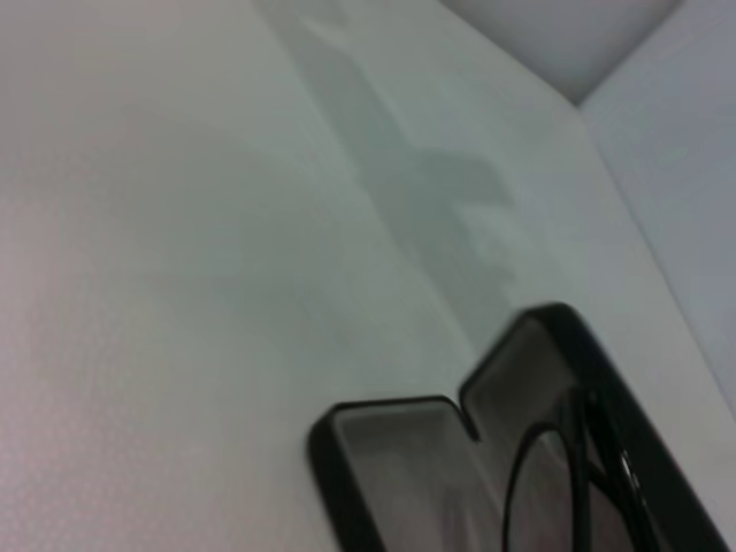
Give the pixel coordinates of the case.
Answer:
[391,461]

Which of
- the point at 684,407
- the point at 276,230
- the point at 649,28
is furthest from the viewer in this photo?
the point at 649,28

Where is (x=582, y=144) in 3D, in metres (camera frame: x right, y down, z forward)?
(0.162, -0.105, 0.549)

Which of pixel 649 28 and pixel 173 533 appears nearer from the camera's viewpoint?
pixel 173 533

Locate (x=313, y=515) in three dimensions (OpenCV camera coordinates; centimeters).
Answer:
(-1.7, 6.7, 19.6)

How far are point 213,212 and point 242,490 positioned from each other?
9.5 cm

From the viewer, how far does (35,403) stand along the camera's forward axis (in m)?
0.164

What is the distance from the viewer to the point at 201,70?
0.905 ft

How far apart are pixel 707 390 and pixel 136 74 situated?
0.370 m

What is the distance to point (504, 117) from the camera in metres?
0.466

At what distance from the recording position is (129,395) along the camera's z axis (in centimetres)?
18.0

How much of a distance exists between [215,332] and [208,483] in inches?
1.82

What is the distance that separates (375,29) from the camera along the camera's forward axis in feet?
1.335

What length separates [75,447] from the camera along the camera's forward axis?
6.46 inches

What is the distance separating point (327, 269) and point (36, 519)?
0.432ft

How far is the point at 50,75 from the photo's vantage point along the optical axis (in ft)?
0.732

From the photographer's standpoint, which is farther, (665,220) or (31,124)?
(665,220)

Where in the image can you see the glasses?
(552, 484)

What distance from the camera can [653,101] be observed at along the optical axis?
0.530 m
